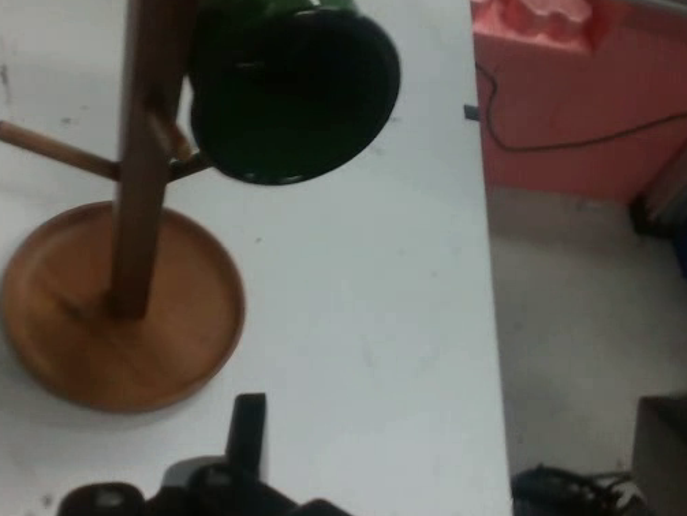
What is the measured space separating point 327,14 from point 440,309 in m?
0.320

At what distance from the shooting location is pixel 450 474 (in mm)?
531

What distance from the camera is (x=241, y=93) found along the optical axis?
39.1 centimetres

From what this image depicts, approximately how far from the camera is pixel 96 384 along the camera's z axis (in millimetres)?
492

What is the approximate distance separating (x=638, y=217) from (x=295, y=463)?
120.4 centimetres

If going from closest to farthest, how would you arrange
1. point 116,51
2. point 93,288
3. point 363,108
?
point 363,108 → point 93,288 → point 116,51

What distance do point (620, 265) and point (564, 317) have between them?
0.178 metres

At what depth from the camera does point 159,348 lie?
517 millimetres

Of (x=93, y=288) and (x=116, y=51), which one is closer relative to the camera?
(x=93, y=288)

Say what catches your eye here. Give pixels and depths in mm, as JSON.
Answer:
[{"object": "green mug", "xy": [288, 77], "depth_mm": 407}]

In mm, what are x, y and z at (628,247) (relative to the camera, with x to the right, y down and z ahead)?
(515, -18, 1528)

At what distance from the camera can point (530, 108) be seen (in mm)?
1351

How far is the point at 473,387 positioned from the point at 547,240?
96.2 centimetres

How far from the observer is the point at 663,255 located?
153.8cm

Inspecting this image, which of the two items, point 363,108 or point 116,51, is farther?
point 116,51

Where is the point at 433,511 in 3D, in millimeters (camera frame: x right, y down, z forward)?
(56, 157, 514)

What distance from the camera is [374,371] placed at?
22.01 inches

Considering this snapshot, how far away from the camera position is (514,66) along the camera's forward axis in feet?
4.176
